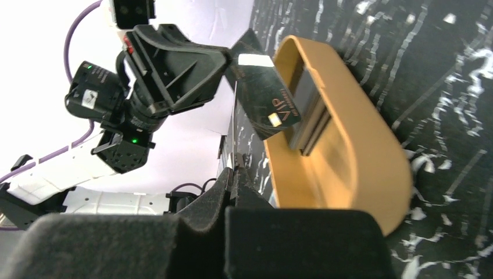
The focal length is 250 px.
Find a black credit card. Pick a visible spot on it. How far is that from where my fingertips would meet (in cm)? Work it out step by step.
Where the fingertips would meet: pixel (233, 172), depth ≈ 14.9 cm
Black credit card: pixel (264, 96), depth ≈ 20.8 cm
Ahead = object depth - fingertip depth = 20.8 - 14.9 = 5.9 cm
Right of the fingertips ≈ 2.2 cm
Down from the fingertips ≈ -5.5 cm
Total distance = √(ahead² + right² + down²) = √(5.9² + 2.2² + (-5.5)²) = 8.4 cm
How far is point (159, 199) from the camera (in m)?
0.537
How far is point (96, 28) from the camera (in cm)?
60.4
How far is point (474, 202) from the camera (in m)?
0.110
